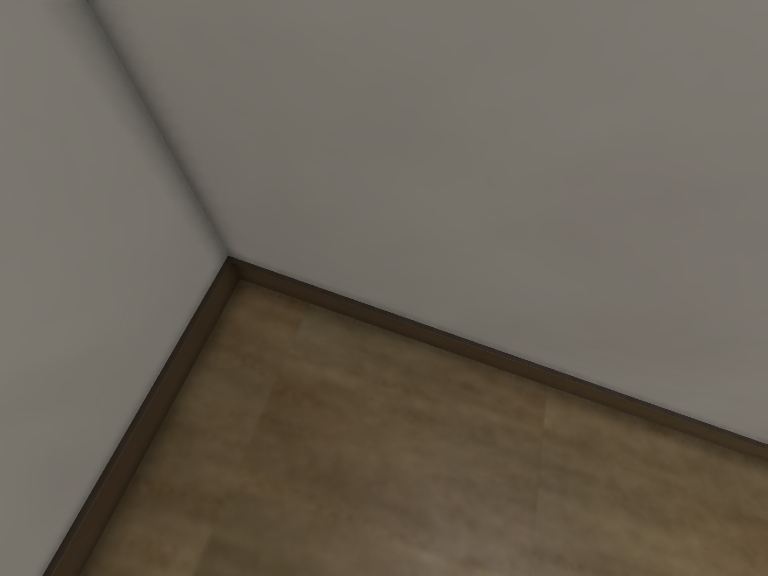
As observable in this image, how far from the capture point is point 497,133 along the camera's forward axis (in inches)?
10.57

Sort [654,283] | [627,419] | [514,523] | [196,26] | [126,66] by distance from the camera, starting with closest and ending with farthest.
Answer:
1. [196,26]
2. [126,66]
3. [654,283]
4. [514,523]
5. [627,419]

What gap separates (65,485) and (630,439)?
1073 mm

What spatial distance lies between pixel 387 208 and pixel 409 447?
20.62 inches

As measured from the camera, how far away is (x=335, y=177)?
373mm

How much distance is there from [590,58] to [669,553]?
99.0cm

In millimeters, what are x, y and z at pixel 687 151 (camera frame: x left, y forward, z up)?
(-218, 238, 98)

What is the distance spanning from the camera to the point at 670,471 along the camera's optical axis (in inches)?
30.35

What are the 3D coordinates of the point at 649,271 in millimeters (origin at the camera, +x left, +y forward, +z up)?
(-289, 359, 18)

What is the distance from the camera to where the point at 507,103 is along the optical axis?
0.803 feet

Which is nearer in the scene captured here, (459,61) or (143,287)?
(459,61)

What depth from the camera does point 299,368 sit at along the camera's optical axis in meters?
0.712

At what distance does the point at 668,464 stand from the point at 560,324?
58.3cm

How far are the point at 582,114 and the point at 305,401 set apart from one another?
65.5 cm

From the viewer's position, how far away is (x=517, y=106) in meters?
0.245

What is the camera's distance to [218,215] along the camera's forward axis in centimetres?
53.9

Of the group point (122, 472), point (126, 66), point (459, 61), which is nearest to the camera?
point (459, 61)

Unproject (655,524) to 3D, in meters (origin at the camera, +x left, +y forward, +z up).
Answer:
(-0.592, 0.721, -0.516)

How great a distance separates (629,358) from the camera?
562 millimetres

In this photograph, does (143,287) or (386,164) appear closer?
(386,164)

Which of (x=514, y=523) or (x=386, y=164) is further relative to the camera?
(x=514, y=523)

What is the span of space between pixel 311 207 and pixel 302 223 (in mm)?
51

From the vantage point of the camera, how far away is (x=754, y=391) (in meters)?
0.535
